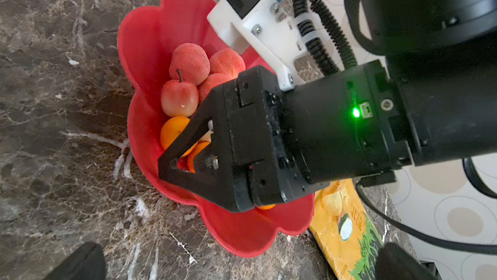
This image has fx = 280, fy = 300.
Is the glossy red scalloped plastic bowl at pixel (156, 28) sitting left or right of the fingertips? left
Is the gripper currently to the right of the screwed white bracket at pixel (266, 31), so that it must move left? no
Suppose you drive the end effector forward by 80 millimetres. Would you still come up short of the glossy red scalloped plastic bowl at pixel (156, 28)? yes
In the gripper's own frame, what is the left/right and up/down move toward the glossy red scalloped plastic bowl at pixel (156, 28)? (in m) 0.074 metres to the left; 0.028 metres up
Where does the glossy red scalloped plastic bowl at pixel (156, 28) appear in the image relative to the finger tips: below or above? above
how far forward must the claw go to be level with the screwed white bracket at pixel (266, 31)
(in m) 0.135 metres
